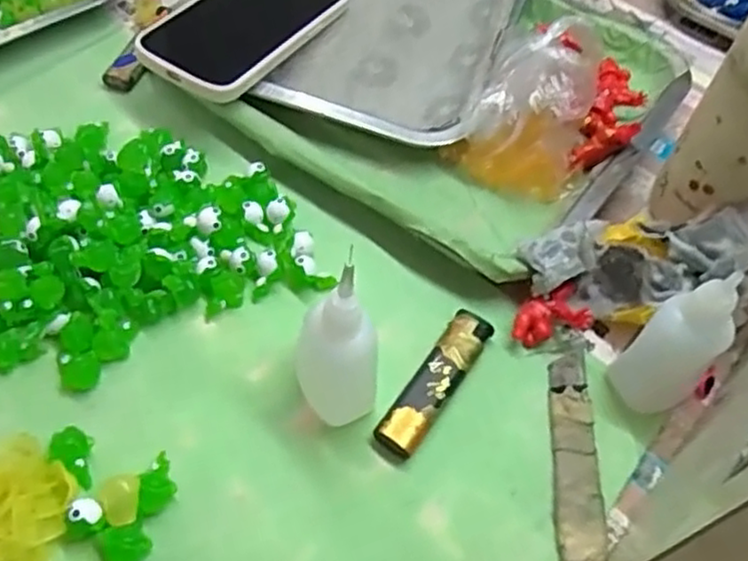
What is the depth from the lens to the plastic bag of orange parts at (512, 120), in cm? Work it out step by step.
Edge pixels: (588, 26), (488, 188)
Actual size parallel to the image plane ~ 11.3 cm
Apparent size = sqrt((588 - 488)**2 + (188 - 26)**2) = 190 px
Focal length ~ 710 px
Depth = focal length * actual size / apparent size = 710 * 11.3 / 190 = 42.2 cm
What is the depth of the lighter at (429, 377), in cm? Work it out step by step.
Edge pixels: (478, 316), (387, 451)
Actual size parallel to the image plane ~ 7.6 cm
Apparent size = sqrt((478 - 387)**2 + (451 - 316)**2) = 163 px
Depth = focal length * actual size / apparent size = 710 * 7.6 / 163 = 33.1 cm
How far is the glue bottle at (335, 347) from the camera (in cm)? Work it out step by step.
Edge pixels: (352, 246), (351, 423)
Actual size parallel to the image plane ~ 7.4 cm
Apparent size = sqrt((352 - 351)**2 + (423 - 246)**2) = 177 px
Depth = focal length * actual size / apparent size = 710 * 7.4 / 177 = 29.7 cm
